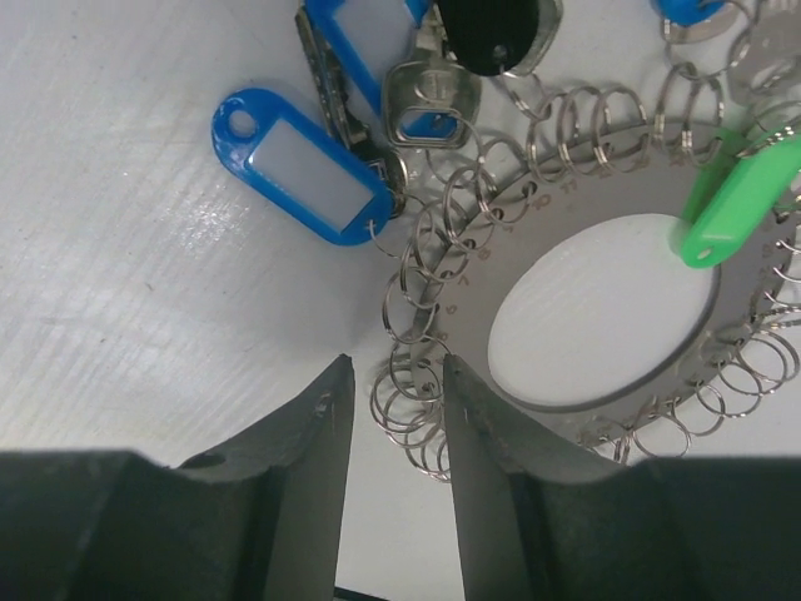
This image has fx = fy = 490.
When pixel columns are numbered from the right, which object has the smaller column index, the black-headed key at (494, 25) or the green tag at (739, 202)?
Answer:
The green tag.
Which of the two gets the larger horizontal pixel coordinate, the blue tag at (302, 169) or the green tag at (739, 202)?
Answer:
The green tag.
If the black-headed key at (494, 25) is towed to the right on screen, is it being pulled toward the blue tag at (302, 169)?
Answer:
No.
